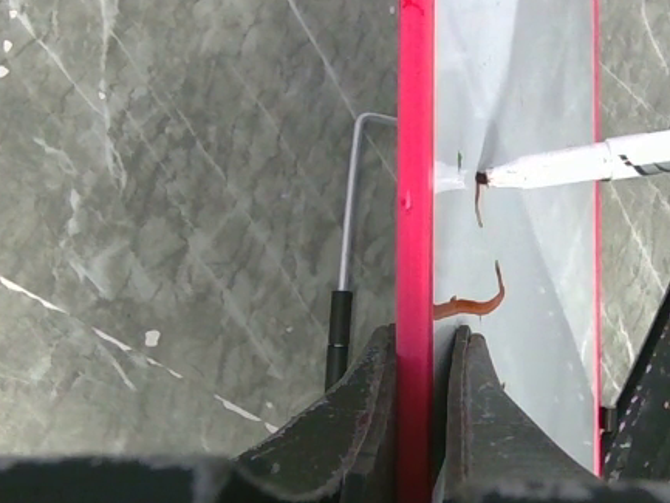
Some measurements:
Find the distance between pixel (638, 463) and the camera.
39.8 centimetres
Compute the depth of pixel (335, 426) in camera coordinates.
9.1 centimetres
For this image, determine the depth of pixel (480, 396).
9.8 centimetres
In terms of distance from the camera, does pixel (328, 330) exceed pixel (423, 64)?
yes
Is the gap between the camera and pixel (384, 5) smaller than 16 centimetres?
no
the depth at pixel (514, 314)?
18.5 centimetres
